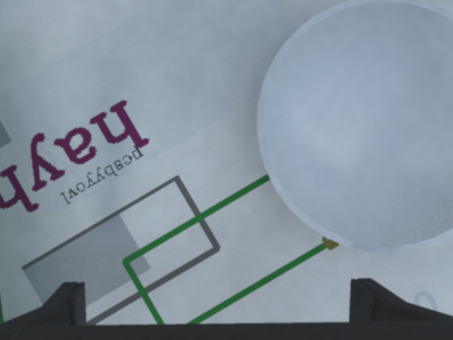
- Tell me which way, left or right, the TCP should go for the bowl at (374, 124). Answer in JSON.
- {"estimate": "right"}
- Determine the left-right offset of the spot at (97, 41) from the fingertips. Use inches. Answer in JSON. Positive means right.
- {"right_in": -2.2}
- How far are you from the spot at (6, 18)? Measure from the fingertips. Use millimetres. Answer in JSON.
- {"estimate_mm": 171}
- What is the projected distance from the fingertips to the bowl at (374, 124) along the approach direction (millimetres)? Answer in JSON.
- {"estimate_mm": 37}
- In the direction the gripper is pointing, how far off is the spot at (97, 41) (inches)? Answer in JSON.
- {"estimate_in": 1.9}
